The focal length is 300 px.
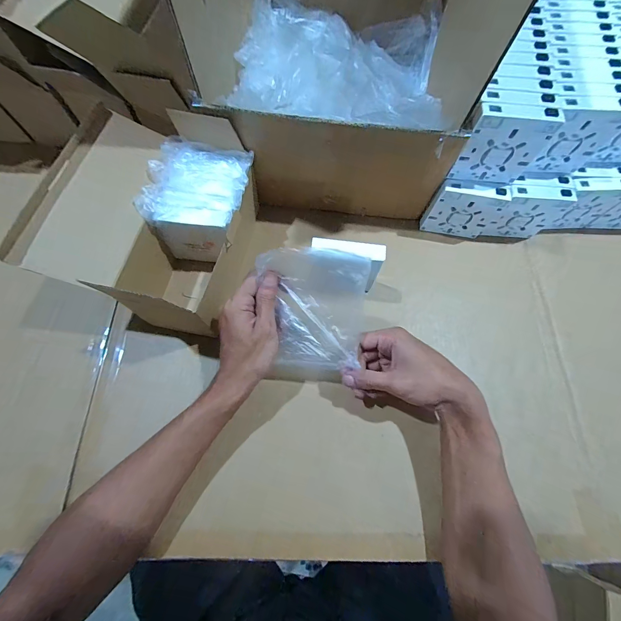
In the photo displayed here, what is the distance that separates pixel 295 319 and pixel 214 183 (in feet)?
0.622

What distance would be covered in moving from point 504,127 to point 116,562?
57.7cm

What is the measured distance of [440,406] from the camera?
31.4 cm

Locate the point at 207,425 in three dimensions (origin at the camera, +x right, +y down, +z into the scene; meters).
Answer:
(-0.103, 0.114, 0.304)

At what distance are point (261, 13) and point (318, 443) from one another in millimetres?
575

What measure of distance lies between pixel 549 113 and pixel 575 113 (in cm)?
4.2

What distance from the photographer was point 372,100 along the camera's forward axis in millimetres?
409

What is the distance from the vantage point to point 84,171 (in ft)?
1.098

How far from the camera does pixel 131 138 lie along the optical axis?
385 millimetres

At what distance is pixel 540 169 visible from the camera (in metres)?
0.400

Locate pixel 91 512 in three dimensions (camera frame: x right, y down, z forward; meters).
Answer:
(-0.195, 0.180, 0.271)

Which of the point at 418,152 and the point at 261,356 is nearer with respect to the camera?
the point at 261,356

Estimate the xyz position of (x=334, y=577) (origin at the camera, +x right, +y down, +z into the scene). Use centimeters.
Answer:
(3.2, 36.3, 41.3)

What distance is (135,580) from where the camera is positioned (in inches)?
16.62

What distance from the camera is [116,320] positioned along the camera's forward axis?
40.0cm

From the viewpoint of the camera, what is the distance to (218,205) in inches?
14.12

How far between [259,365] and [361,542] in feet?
0.721

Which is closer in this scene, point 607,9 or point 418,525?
point 418,525

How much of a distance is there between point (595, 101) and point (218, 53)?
436 millimetres

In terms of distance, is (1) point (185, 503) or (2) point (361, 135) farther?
(2) point (361, 135)

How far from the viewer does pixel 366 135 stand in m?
0.373
